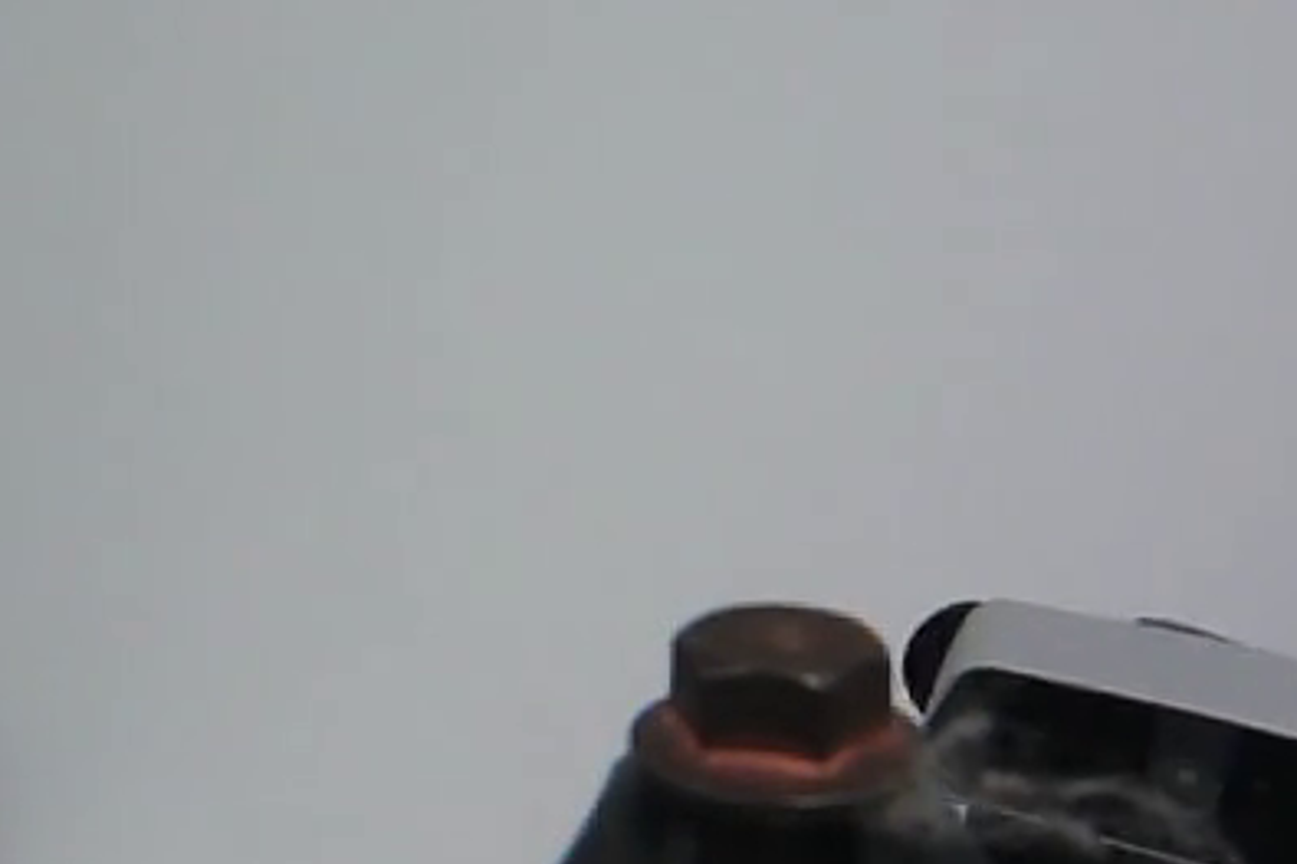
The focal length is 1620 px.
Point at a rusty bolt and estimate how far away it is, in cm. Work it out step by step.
Location: (786, 678)
Edge pixels: (675, 670), (891, 688)
Apparent span = √((891 − 675)² + (688 − 670)²) = 217 px
True span ≈ 1.4 cm
Distance = focal length × true span ÷ apparent span = 1620 × 1.4 ÷ 217 = 10.5 cm
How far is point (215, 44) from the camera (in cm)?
60.8
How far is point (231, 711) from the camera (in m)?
0.700
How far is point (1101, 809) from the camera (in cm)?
22.1
